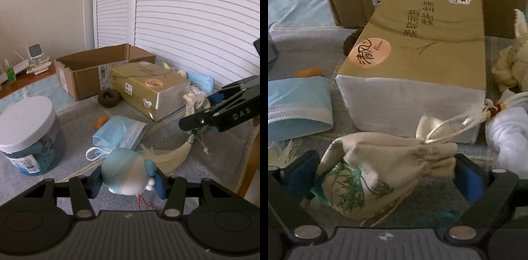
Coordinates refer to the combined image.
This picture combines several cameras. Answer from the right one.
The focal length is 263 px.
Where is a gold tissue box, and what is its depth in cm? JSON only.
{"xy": [416, 52], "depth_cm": 17.1}
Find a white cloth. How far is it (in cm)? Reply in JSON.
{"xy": [518, 139], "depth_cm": 14.1}
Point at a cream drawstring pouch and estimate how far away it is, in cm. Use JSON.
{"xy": [373, 171], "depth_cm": 11.5}
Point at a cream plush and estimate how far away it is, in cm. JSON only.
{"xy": [521, 62], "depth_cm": 19.2}
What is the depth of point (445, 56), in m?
0.17
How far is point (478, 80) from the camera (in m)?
0.15
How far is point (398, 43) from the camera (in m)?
0.18
